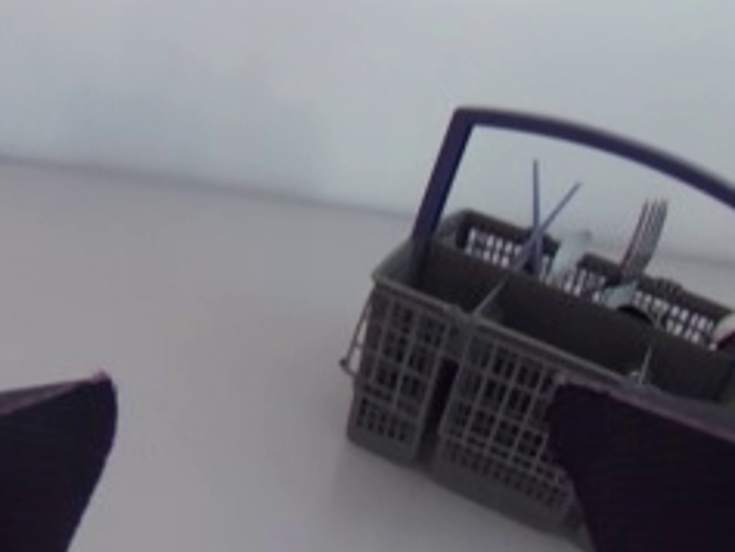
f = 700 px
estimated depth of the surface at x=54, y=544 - 8.7 cm
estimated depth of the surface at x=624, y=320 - 39.7 cm
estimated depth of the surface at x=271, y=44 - 70.0 cm
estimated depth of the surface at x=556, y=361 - 35.2 cm
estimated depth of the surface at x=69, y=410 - 9.2 cm
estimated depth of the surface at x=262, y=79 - 71.7 cm
